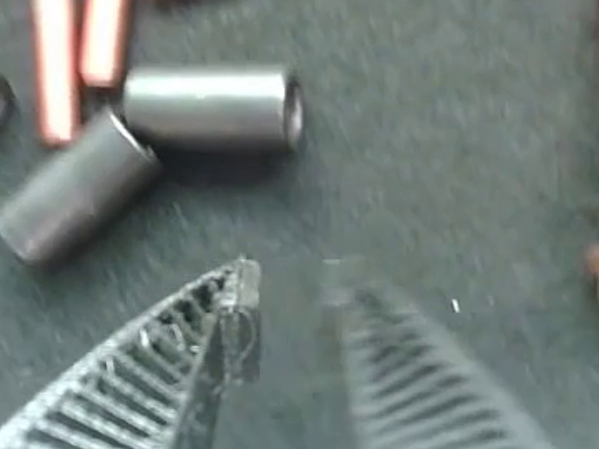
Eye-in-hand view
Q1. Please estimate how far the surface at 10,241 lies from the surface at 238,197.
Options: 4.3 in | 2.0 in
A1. 2.0 in

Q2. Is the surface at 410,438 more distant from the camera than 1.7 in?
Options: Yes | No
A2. Yes

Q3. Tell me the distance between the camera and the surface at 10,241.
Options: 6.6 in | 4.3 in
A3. 6.6 in

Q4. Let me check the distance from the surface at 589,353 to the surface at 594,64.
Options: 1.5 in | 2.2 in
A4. 2.2 in

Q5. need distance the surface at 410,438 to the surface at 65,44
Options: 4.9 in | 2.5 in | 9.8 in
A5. 4.9 in

